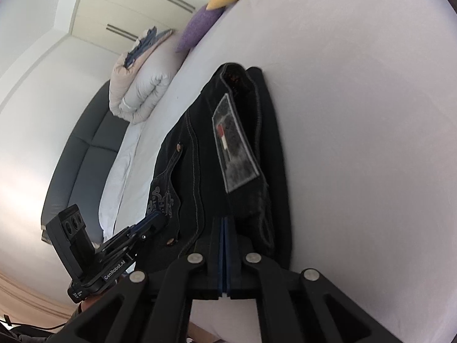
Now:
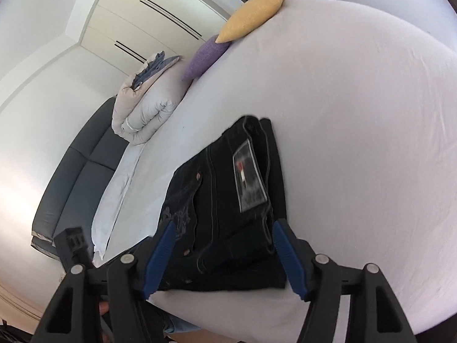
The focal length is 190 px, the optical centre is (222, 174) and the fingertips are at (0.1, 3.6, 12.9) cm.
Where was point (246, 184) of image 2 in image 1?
[230, 153]
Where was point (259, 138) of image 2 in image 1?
[247, 92]
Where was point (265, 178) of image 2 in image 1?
[255, 144]
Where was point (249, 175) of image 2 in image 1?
[232, 141]
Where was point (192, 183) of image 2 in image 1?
[174, 157]
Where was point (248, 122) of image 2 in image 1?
[230, 71]
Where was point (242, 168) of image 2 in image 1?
[222, 133]
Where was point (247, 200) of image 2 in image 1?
[233, 176]
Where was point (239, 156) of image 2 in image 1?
[218, 116]
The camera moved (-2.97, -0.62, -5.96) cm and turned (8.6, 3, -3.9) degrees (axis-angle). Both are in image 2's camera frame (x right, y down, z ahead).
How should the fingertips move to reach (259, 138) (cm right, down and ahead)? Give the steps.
Same point in image 1: (247, 92)
Lens distortion: small
Without the rotation = (247, 92) rotated by (-8.6, -3, 3.9) degrees = (240, 126)
Parallax in x = 240 - 259 = -19 px
Pixels from centre = 240 - 222 = 18 px
Depth = (focal length * move right - pixels from centre * move ahead) / parallax = (190 * (-2.97) - 18 * (-5.96)) / (-19) = (-564.3 - (-107.28)) / (-19) = -457.02 / (-19) = 24.1 cm
Right of the camera: about 4.8 cm
Down from the camera: about -4.7 cm
From the fingertips = (right, down, depth) - fingertips = (4.8, -4.7, 24.1) - (0.1, 3.6, 12.9) = (4.7, -8.3, 11.2) cm
Between the fingers? no
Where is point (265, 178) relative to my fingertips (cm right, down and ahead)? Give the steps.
Same point in image 1: (255, 144)
Lens distortion: small
Without the rotation = (255, 144) rotated by (-8.6, -3, 3.9) degrees = (245, 175)
Parallax in x = 245 - 265 = -20 px
Pixels from centre = 245 - 222 = 23 px
Depth = (focal length * move right - pixels from centre * move ahead) / parallax = (190 * (-2.97) - 23 * (-5.96)) / (-20) = (-564.3 - (-137.08)) / (-20) = -427.22 / (-20) = 21.4 cm
Right of the camera = (x - centre x) * depth / focal length = (265 - 222) * 21.4 / 190 = 4.8 cm
Down from the camera = (y - centre y) * depth / focal length = (178 - 174) * 21.4 / 190 = 0.5 cm
From the fingertips = (right, down, depth) - fingertips = (4.8, 0.5, 21.4) - (0.1, 3.6, 12.9) = (4.7, -3.1, 8.5) cm
Between the fingers? no
